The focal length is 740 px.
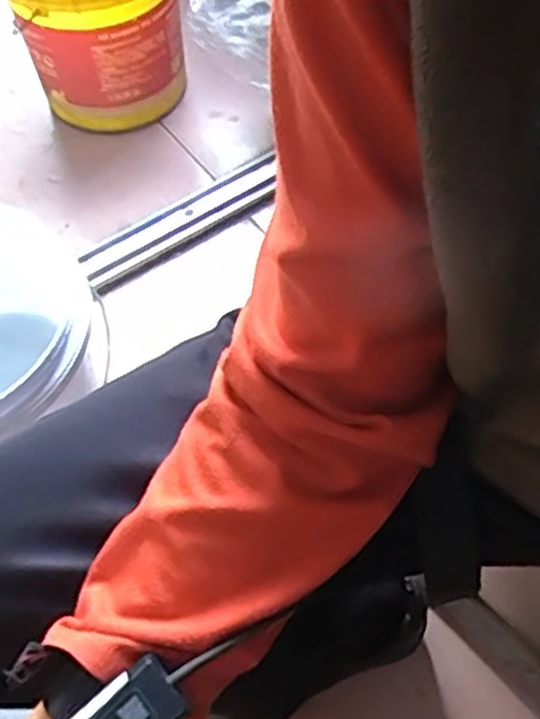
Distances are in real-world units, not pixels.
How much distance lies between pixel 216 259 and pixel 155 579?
717 millimetres

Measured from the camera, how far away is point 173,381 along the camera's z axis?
46.7 cm

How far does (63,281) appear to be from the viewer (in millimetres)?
942

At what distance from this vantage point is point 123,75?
1052mm

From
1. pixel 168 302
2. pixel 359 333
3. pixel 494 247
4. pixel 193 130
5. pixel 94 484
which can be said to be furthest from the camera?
pixel 193 130

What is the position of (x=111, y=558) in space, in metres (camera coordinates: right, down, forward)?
(-0.082, 0.102, 0.389)

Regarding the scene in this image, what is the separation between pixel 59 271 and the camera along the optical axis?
3.082 ft

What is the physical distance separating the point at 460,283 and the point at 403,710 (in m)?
0.58

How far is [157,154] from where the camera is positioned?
1129 millimetres

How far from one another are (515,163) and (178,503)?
230 mm

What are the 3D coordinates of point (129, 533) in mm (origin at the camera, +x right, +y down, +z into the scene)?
(-71, 88, 380)

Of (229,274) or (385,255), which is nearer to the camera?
(385,255)

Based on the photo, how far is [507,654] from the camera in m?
0.71

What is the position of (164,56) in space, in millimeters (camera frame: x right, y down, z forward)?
(-157, -452, 1089)

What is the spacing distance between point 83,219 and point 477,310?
2.856ft

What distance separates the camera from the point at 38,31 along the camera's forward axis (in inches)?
39.42

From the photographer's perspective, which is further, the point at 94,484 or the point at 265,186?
the point at 265,186

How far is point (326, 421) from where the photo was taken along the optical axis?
32.8cm

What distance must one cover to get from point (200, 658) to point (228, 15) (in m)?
0.88

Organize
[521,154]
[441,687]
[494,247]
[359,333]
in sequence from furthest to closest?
1. [441,687]
2. [359,333]
3. [494,247]
4. [521,154]

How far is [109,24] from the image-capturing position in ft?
3.27

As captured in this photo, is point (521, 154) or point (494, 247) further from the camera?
point (494, 247)

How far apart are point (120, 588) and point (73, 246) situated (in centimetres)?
68.6
